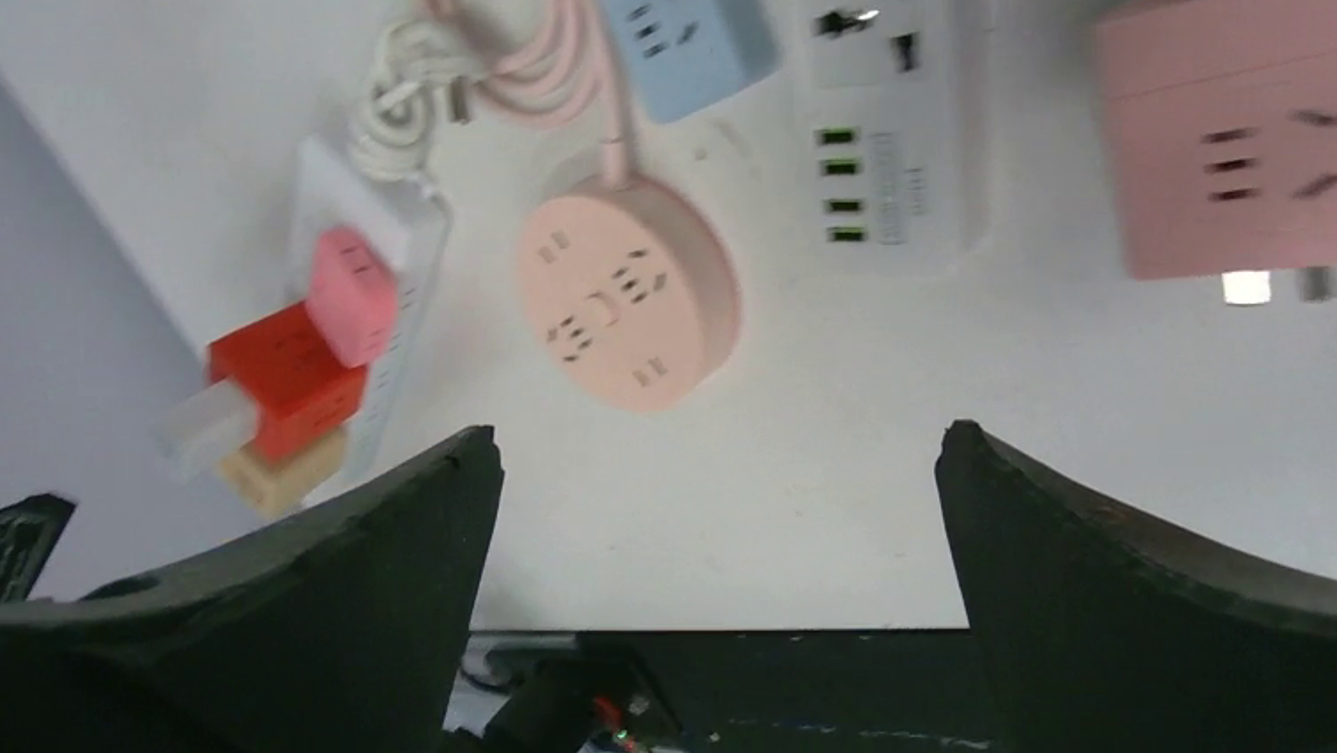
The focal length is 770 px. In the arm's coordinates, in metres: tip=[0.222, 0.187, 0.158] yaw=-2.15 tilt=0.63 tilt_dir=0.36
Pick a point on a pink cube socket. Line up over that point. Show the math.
Pink cube socket: at (1286, 128)
Where the gripper would land: (908, 244)
Error right in the picture ≈ 0.081 m
Error up in the picture ≈ 0.052 m
Picture right, in the arm's axes = (cos(yaw), sin(yaw)) = (cos(-2.15), sin(-2.15)) = (-0.547, -0.837)
Picture up, in the arm's axes = (-sin(yaw), cos(yaw)) = (0.837, -0.547)
Move = error right × picture right + error up × picture up = 0.081 × (-0.547, -0.837) + 0.052 × (0.837, -0.547) = (-0.001, -0.096) m
Target = tip + move = (0.222, 0.187) + (-0.001, -0.096) = (0.221, 0.091) m
Length of the move = √((-0.001)² + (-0.096)²) = 0.096 m
Lined up to begin with (within 0.02 m)? 0.096 ≥ 0.02, so no
